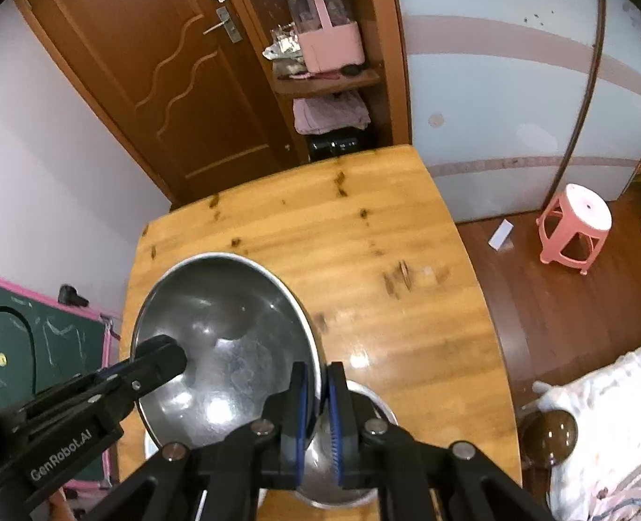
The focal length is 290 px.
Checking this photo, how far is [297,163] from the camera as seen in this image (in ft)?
5.26

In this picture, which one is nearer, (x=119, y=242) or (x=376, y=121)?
(x=376, y=121)

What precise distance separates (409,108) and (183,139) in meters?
1.18

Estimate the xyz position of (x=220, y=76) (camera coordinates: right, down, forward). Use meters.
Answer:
(-0.450, -0.872, 1.085)

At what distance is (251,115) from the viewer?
1.31m

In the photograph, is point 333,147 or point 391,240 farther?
point 333,147

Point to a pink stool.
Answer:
[575, 225]

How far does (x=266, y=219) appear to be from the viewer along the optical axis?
52.8 cm

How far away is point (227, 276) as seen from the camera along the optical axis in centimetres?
13.7

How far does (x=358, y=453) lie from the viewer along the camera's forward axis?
0.210 ft

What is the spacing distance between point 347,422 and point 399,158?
0.55m

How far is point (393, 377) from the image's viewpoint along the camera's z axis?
13.24 inches

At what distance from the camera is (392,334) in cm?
36.6

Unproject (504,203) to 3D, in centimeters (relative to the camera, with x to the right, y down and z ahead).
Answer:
(82.0, -28.1, 108.4)

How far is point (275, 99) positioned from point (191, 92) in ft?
1.37

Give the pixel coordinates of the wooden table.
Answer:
(362,235)

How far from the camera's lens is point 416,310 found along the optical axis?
376mm

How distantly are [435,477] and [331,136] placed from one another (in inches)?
44.41

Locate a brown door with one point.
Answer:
(164, 75)

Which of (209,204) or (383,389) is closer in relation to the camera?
(383,389)
